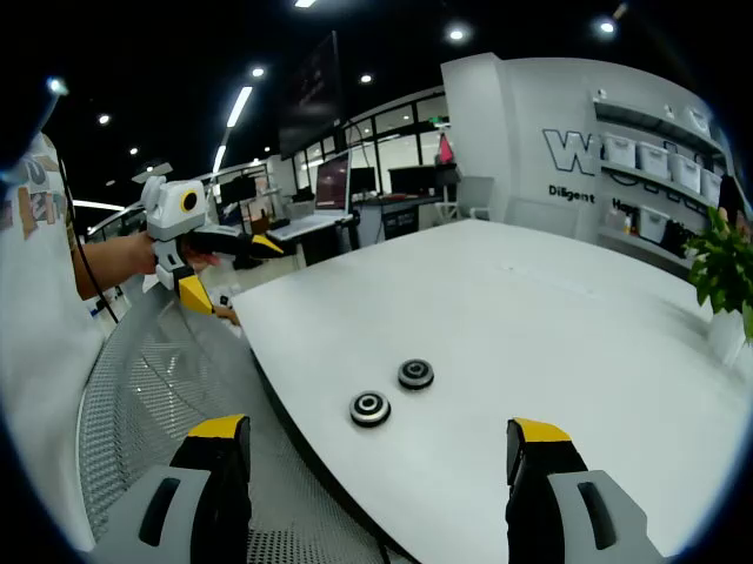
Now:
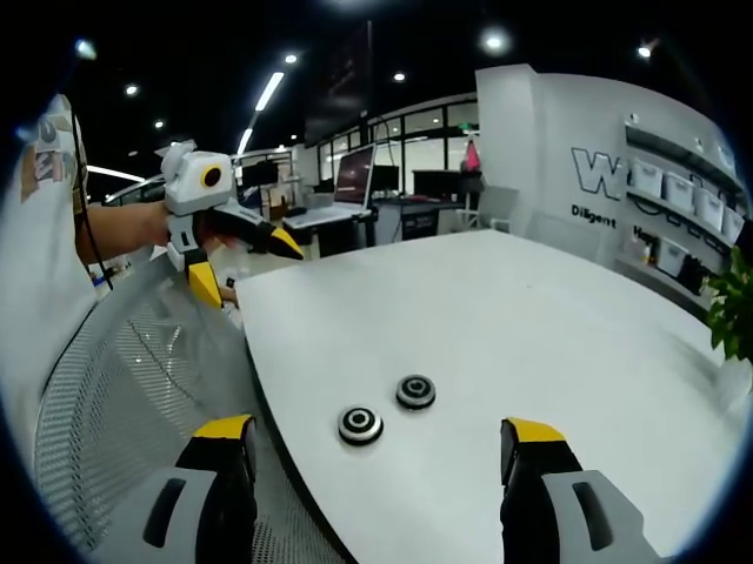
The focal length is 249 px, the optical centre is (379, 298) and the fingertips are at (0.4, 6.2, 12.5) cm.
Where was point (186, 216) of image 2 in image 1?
[170, 241]
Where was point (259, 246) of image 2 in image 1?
[242, 255]
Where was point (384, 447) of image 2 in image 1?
[392, 426]
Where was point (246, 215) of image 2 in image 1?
[227, 231]
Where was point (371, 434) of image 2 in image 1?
[380, 415]
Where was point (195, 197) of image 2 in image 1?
[176, 222]
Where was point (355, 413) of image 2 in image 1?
[365, 398]
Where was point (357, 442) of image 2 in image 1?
[368, 424]
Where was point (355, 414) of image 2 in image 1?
[365, 399]
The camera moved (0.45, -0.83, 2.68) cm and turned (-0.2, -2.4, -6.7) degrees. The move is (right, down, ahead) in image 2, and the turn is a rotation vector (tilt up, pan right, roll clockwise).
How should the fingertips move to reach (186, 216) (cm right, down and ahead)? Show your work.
Same point in image 1: (170, 241)
Lens distortion: too large to triangulate
Depth by eye ≈ 19.8 cm
Right of the camera ≈ -20.8 cm
Down from the camera ≈ -8.8 cm
Offset = (right, down, depth) - fingertips = (-20.8, -8.8, 19.8) - (0.4, 6.2, 12.5) = (-21.2, -15.0, 7.3) cm
Between the fingers? no
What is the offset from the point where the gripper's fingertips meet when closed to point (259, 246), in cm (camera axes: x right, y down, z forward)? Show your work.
Same point in image 1: (242, 255)
Lens distortion: too large to triangulate
Depth by eye ≈ 22.7 cm
Right of the camera ≈ -12.1 cm
Down from the camera ≈ -5.3 cm
Offset = (right, down, depth) - fingertips = (-12.1, -5.3, 22.7) - (0.4, 6.2, 12.5) = (-12.5, -11.5, 10.2) cm
Between the fingers? no
